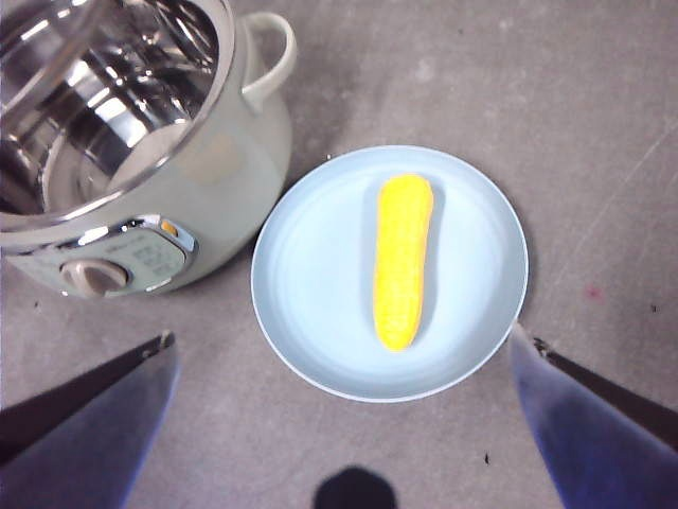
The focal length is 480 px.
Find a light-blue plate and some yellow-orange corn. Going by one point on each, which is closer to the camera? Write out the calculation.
Light-blue plate: pixel (308, 287), depth ~ 37.1 cm
Yellow-orange corn: pixel (403, 260), depth ~ 32.8 cm
Compare the depths: 32.8 < 37.1
Answer: yellow-orange corn
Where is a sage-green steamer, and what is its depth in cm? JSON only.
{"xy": [228, 159], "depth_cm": 31.8}
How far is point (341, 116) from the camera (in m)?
0.442
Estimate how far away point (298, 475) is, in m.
0.320
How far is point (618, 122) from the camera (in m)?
0.379
